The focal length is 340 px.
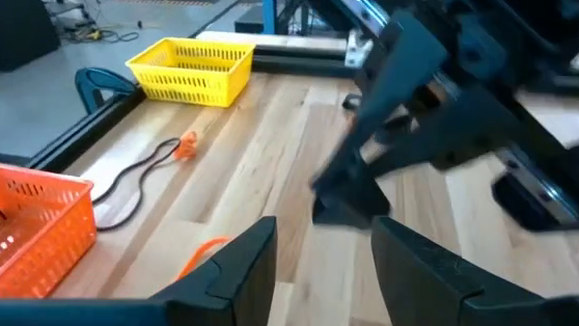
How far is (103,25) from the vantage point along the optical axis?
365.7cm

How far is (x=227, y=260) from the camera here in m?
0.07

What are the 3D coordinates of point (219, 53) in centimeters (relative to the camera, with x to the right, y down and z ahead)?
(-10.9, -17.0, 53.1)

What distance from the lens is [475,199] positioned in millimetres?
323

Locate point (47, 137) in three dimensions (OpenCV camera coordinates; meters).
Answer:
(-1.438, -0.150, 2.021)

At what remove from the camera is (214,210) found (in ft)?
1.05

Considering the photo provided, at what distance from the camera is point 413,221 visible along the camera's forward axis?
30.3 cm

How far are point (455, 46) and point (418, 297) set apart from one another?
0.366 ft

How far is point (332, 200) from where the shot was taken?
5.51 inches

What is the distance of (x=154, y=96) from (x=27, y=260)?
31.0 centimetres

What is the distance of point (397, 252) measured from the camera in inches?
3.26

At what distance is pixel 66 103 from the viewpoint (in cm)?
235.7

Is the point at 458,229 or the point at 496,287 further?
the point at 458,229

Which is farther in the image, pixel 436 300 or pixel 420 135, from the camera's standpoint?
pixel 420 135

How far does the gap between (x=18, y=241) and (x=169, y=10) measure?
432.7 centimetres

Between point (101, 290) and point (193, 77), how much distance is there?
0.28 m

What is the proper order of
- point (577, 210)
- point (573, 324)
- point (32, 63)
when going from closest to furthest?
point (573, 324)
point (577, 210)
point (32, 63)

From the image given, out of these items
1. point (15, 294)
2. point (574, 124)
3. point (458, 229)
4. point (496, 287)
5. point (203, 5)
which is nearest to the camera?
point (496, 287)

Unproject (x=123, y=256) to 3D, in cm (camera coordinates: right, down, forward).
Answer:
(-13.7, 7.8, 27.9)

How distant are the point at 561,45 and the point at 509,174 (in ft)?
0.23

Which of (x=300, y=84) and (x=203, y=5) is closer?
(x=300, y=84)

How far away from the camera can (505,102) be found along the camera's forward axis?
141 millimetres

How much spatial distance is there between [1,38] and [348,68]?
128.77 inches
